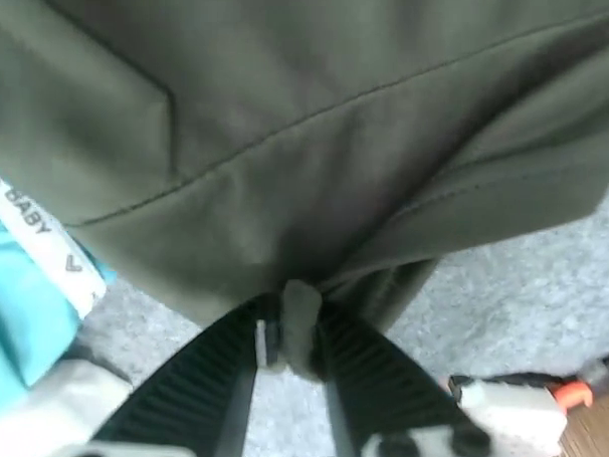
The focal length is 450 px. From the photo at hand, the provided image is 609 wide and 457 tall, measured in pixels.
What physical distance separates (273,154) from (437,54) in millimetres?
48

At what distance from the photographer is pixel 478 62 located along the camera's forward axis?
117 millimetres

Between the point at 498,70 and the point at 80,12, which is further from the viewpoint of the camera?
the point at 498,70

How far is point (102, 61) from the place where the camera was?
9.8cm

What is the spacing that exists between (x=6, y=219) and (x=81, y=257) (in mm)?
19

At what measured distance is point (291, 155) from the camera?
12.2 centimetres

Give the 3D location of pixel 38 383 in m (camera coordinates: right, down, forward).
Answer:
(-0.082, 0.048, 0.141)

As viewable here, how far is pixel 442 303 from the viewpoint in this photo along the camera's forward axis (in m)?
0.182

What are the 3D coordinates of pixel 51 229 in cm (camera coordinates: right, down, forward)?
(-6.0, 0.0, 10.9)

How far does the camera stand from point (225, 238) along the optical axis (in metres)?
0.132

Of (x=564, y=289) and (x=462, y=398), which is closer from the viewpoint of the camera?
(x=564, y=289)

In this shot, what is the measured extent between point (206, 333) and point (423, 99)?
0.270ft

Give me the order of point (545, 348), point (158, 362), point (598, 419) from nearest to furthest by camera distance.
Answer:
1. point (158, 362)
2. point (545, 348)
3. point (598, 419)

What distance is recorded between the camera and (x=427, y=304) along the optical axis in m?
0.181

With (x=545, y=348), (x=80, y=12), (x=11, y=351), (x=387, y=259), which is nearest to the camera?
(x=80, y=12)

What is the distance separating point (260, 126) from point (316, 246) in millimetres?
43

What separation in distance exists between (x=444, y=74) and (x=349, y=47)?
0.027m

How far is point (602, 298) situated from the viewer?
0.199 m

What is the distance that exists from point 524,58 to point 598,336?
161mm

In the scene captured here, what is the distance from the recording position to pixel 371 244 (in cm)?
14.3

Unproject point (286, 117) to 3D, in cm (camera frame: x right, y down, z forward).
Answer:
(-0.4, -2.8, 11.5)

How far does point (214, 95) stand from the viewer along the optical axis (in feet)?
0.357

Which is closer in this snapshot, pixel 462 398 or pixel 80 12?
pixel 80 12
